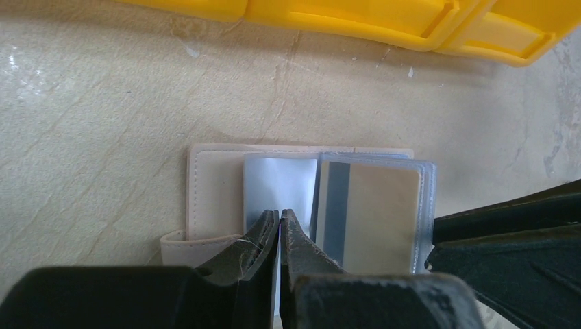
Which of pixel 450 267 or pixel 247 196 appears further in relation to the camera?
pixel 247 196

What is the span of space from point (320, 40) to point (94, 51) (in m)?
0.111

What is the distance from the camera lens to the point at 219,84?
14.2cm

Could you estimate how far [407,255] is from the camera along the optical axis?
143 mm

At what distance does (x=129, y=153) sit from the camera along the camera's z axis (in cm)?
12.6

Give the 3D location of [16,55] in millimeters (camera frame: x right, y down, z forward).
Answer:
(-100, -40, 105)

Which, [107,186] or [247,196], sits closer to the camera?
[107,186]

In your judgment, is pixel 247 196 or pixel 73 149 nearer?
pixel 73 149

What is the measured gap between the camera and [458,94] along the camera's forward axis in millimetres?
241

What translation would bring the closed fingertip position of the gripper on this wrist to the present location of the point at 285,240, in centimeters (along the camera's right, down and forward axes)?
(0.5, 0.0, -4.9)

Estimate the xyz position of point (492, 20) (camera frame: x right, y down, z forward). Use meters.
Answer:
(0.118, -0.087, 0.173)

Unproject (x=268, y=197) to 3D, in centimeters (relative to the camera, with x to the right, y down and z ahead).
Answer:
(-1.4, 1.6, 15.8)

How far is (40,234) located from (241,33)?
12.2 cm

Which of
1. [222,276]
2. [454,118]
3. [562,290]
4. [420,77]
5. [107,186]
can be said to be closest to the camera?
[222,276]

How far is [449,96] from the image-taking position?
9.26 inches

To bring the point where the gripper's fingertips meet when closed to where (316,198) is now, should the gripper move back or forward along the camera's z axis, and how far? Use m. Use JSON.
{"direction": "forward", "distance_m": 0.026}

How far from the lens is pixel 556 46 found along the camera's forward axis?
32.2 centimetres

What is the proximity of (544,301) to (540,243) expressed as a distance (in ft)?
0.075

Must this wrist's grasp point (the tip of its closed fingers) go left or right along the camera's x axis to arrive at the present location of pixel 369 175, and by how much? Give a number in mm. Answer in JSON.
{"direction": "right", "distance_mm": 47}

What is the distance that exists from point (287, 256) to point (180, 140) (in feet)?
0.267

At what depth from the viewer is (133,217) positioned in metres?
0.130

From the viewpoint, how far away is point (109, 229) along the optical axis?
0.413ft

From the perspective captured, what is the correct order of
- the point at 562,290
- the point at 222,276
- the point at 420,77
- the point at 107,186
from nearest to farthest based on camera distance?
the point at 222,276 < the point at 562,290 < the point at 107,186 < the point at 420,77

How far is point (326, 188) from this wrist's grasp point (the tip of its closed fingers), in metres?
0.036

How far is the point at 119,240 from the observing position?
0.128m

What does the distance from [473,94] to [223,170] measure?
22.6cm
